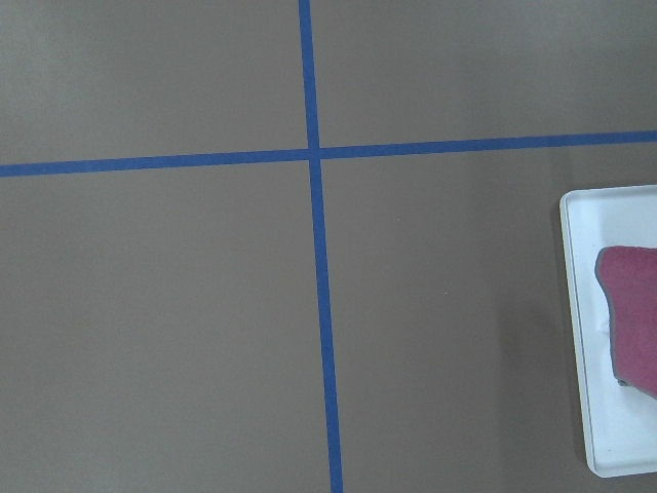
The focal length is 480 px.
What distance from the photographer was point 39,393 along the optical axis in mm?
385

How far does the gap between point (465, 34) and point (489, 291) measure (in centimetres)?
22.8

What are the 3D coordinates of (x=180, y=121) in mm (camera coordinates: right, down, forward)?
(-126, -108, 406)

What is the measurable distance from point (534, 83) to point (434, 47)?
0.309 feet

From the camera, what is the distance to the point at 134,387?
38.9 cm

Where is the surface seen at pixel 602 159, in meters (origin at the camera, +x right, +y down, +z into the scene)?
(0.242, -0.079, 0.422)

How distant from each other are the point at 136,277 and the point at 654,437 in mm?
458

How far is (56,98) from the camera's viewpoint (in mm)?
402

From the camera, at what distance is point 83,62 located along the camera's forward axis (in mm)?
405

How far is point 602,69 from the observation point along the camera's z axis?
16.85 inches

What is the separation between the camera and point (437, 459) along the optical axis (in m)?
0.397

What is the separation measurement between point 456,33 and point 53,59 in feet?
1.143

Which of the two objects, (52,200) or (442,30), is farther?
(442,30)

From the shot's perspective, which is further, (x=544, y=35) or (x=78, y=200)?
(x=544, y=35)

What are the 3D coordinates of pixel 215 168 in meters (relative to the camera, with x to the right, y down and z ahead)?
(-0.096, -0.068, 0.404)

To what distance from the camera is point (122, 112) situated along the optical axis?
1.324 feet

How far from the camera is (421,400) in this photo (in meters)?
0.400

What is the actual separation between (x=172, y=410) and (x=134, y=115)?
9.75 inches

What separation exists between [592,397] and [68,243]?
459mm

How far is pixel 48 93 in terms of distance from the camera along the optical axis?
40.2 cm
